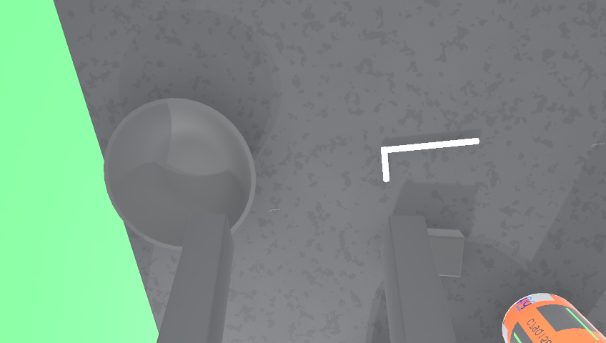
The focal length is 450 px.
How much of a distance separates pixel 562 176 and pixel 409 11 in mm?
151

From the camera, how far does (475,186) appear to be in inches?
12.09

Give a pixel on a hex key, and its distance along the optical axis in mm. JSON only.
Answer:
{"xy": [418, 147], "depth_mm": 302}

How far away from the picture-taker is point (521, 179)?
0.304 m

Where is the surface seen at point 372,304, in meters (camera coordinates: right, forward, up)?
(0.052, 0.331, -0.098)

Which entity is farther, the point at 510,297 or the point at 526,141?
the point at 510,297

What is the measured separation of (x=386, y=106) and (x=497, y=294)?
158 millimetres

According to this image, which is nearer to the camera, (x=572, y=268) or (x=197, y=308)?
(x=197, y=308)

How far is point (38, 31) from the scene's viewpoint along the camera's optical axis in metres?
1.071

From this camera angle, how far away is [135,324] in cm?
120.8

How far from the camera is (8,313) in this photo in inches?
48.62

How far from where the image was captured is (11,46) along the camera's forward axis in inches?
42.69

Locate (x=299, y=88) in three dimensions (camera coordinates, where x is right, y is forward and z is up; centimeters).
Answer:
(-0.2, 30.4, 5.6)

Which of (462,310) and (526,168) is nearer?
(526,168)

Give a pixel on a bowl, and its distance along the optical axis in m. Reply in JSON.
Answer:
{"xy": [177, 169], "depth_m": 0.319}

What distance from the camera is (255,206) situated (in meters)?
0.324

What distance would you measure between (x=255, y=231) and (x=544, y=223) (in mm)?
202

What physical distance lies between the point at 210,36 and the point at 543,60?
218 mm

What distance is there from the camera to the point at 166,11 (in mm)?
301
